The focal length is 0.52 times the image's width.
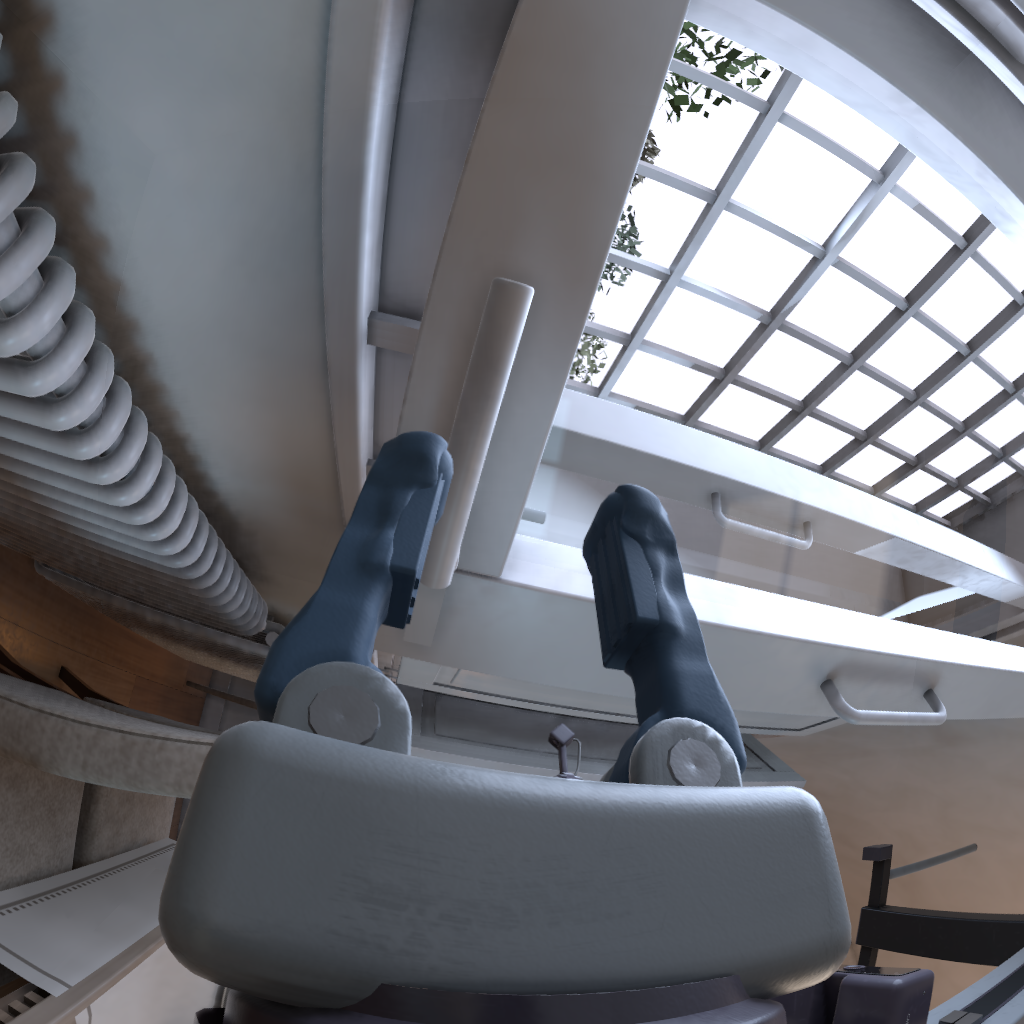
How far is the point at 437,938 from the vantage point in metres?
0.03

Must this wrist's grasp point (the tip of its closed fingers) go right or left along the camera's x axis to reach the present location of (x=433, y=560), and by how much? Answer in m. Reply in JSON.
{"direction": "left", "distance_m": 0.028}

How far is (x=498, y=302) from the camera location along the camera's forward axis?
0.439 feet

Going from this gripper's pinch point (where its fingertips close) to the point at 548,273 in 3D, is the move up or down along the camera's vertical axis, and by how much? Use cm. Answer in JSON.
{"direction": "up", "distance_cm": 8.0}

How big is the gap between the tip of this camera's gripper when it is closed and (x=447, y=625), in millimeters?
135

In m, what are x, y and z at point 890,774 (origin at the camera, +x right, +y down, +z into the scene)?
(1.780, 1.235, 1.816)

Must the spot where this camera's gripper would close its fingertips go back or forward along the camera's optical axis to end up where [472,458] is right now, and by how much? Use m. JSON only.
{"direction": "forward", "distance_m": 0.032}

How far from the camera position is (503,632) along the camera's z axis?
24.4 cm

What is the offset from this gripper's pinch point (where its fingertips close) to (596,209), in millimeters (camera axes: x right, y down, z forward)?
(27, -101, 35)

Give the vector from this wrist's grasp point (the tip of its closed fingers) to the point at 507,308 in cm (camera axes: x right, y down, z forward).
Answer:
(-0.3, -5.2, 1.1)

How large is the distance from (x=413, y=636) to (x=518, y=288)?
0.471ft

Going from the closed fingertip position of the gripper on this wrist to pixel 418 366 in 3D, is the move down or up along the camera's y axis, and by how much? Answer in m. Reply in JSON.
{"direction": "up", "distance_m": 0.050}

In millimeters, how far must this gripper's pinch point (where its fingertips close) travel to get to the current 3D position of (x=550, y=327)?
84

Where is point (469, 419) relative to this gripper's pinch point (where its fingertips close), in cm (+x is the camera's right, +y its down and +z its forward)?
(-1.4, -2.4, 2.6)

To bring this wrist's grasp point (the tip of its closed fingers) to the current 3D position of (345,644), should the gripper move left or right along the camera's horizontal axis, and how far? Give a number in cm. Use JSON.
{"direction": "left", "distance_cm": 2.6}

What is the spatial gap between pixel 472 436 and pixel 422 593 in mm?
77

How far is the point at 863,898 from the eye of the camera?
244.5 centimetres

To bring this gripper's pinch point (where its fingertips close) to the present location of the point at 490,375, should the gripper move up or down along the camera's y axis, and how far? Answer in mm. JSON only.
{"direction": "up", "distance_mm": 35}

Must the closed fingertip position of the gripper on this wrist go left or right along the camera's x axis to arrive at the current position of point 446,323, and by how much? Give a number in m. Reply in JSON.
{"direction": "left", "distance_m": 0.025}
